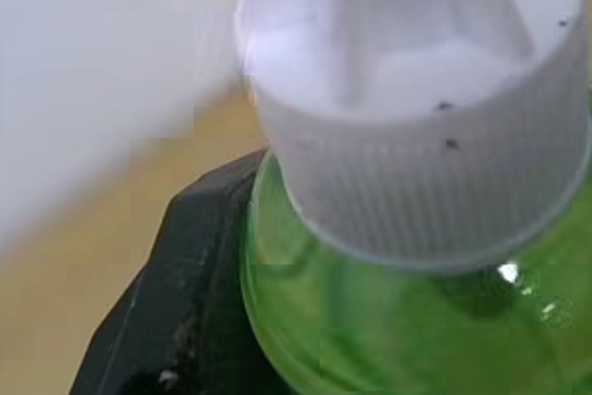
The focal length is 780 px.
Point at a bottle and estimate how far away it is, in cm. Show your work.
Location: (458, 253)
Endpoints: (248, 74), (587, 23)
Apparent size = √((587 - 248)² + (74 - 23)²) = 343 px
Physical size ≈ 2.8 cm
Depth = focal length · physical size / apparent size = 780 · 2.8 / 343 = 6.4 cm
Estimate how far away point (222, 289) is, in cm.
7.0
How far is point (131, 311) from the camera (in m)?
0.07
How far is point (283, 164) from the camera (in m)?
0.07
